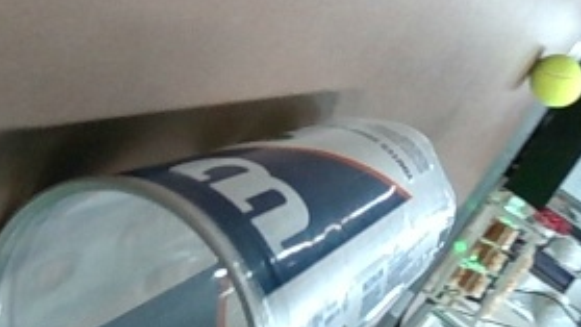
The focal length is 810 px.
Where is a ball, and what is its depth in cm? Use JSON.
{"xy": [557, 78], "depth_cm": 88.7}
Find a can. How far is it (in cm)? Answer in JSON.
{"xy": [171, 307], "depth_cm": 21.6}
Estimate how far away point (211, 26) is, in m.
0.211
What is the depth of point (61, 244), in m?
0.197
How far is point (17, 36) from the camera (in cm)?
14.8
